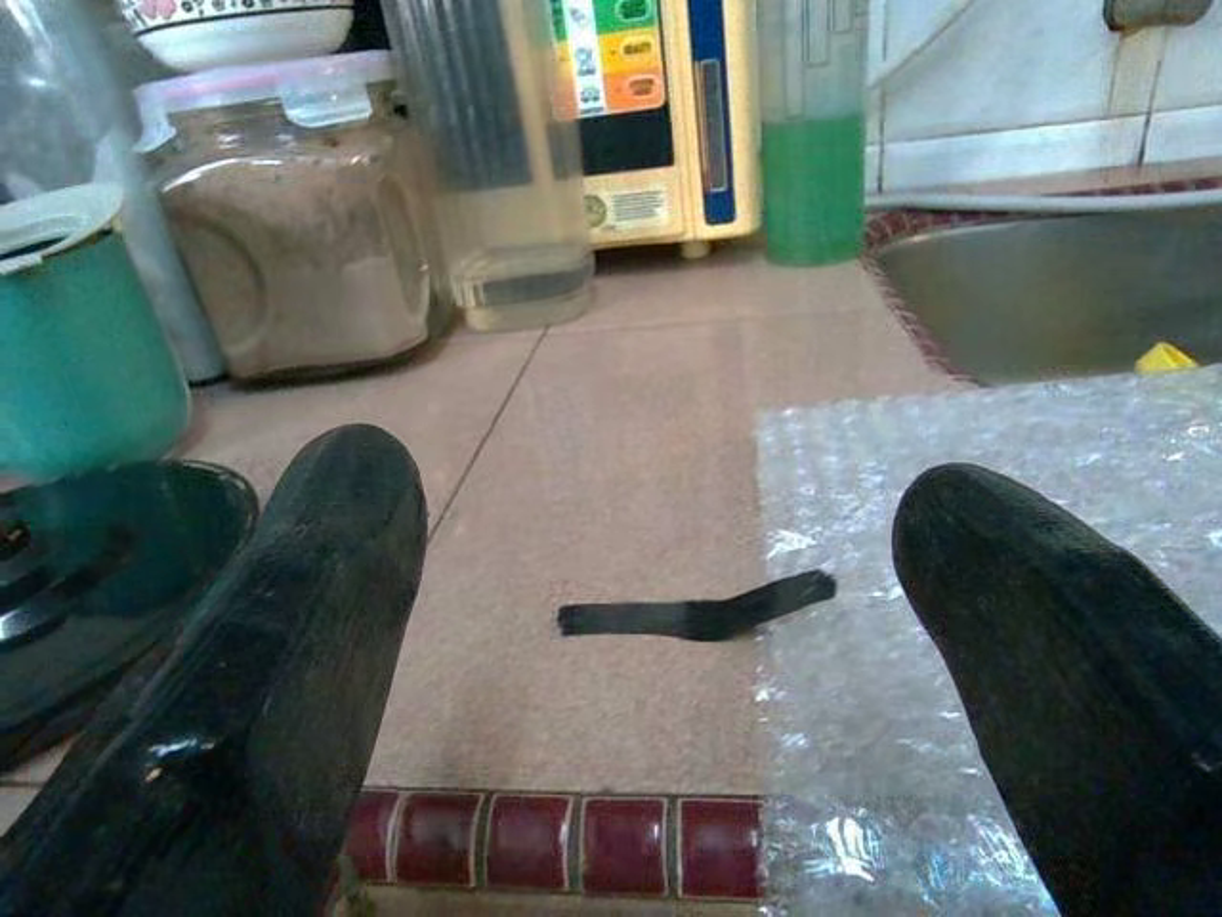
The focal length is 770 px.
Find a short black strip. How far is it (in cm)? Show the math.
Location: (697, 616)
Opposite edges: (562, 634), (832, 596)
Span in the image = √((832 − 562)² + (634 − 596)²) = 273 px
True span ≈ 7.5 cm
Depth = focal length × true span / span in the image = 770 × 7.5 / 273 = 21.2 cm
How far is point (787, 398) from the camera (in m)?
0.329
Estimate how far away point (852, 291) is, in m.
0.435
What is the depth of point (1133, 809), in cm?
6.2
